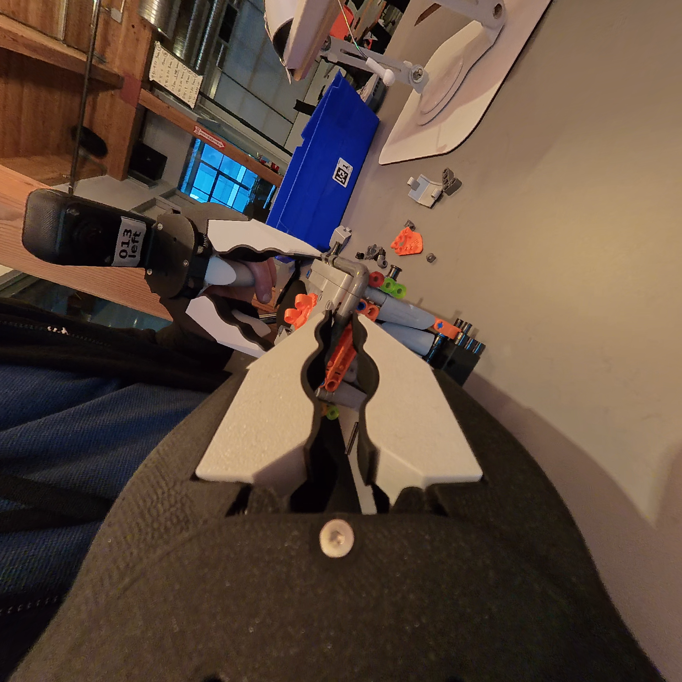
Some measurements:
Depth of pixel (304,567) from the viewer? Approximately 4.6 centimeters
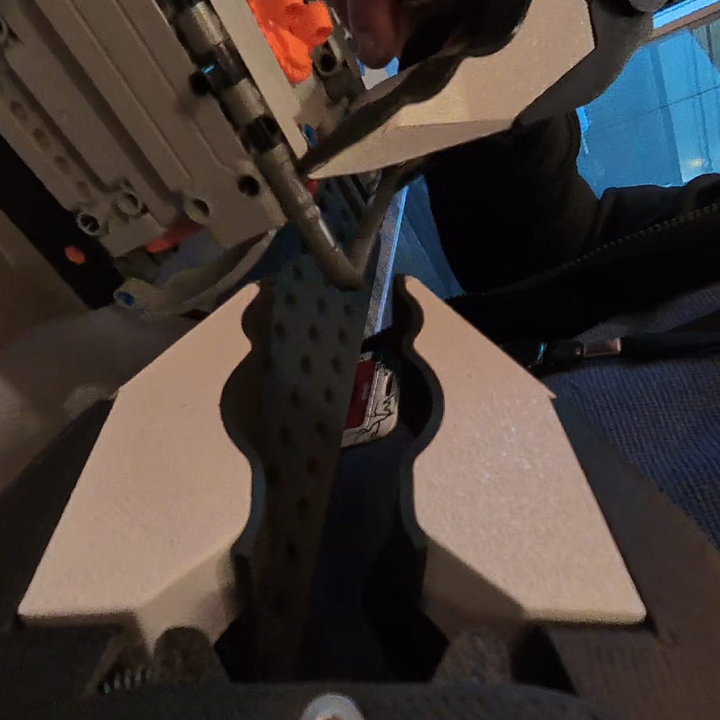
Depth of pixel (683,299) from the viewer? Approximately 31.2 centimeters
